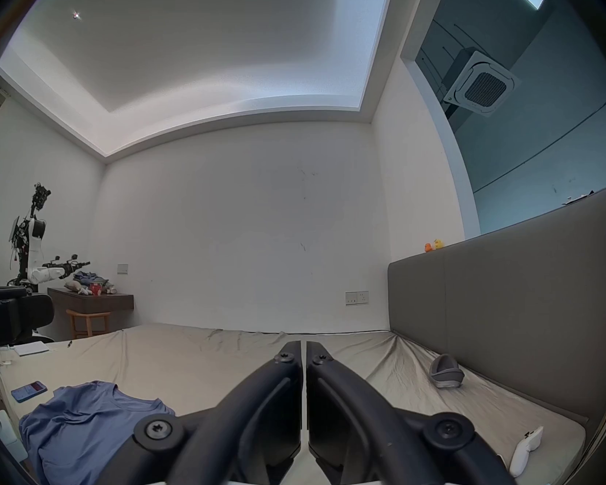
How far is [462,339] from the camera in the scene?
22.61 inches

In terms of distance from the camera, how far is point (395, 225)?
4.714 feet

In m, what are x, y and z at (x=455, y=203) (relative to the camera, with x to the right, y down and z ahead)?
(0.676, -0.186, 0.755)

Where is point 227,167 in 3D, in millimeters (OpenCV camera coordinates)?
(-671, -679, 1709)

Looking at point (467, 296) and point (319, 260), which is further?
point (319, 260)

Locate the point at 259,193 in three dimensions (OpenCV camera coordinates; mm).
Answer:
(-359, -403, 1652)

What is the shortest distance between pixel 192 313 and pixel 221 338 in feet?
1.395

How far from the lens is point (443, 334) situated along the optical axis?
0.701 meters

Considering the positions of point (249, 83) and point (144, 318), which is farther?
point (249, 83)

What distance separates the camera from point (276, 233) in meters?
1.582

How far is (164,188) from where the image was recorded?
1681 mm

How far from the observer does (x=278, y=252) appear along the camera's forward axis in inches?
61.08

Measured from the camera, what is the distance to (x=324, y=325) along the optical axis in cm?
143.7

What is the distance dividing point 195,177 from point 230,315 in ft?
4.126

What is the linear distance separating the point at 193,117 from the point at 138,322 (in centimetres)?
210.5

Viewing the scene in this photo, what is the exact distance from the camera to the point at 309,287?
1497mm

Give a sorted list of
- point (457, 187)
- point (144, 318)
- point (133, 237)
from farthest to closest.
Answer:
1. point (133, 237)
2. point (144, 318)
3. point (457, 187)

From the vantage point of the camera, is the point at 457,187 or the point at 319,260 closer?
the point at 457,187

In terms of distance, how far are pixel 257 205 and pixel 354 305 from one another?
1088mm

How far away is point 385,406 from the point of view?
0.166ft

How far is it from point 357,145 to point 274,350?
1.783m

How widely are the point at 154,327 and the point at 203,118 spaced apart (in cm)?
196.8

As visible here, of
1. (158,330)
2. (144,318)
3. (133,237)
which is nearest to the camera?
(158,330)
